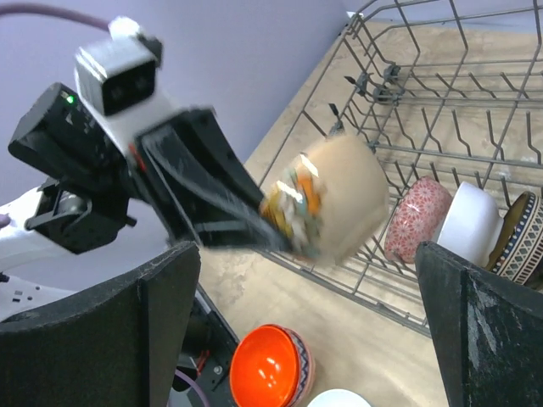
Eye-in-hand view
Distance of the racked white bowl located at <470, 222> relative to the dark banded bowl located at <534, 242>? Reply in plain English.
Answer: The distance of the dark banded bowl located at <534, 242> from the racked white bowl located at <470, 222> is about 6.0 centimetres.
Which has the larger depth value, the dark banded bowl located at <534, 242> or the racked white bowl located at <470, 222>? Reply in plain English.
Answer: Between the dark banded bowl located at <534, 242> and the racked white bowl located at <470, 222>, the object deeper in the scene is the racked white bowl.
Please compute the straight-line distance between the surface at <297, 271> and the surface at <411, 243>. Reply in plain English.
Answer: Going straight from the surface at <297, 271> to the surface at <411, 243> covers 27.4 centimetres.
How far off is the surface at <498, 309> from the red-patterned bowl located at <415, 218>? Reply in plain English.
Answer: distance from the red-patterned bowl located at <415, 218> to the surface at <498, 309> is roughly 33.0 centimetres
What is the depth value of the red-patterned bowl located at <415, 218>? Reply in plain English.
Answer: Seen from the camera, the red-patterned bowl located at <415, 218> lies at a depth of 39.2 centimetres.
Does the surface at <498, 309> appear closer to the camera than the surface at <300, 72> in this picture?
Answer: Yes.
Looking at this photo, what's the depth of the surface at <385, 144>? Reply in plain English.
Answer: The range from the camera to the surface at <385, 144> is 64.1 centimetres.
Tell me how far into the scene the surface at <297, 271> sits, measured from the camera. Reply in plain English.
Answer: Relative to the camera, the surface at <297, 271> sits at a depth of 63.8 centimetres.
